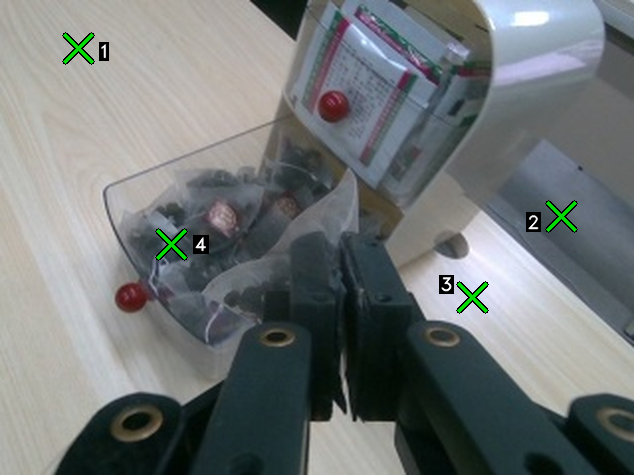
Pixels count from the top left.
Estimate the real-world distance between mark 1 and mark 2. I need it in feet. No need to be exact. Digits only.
6
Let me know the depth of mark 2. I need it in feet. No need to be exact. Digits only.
6
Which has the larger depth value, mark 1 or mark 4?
mark 1
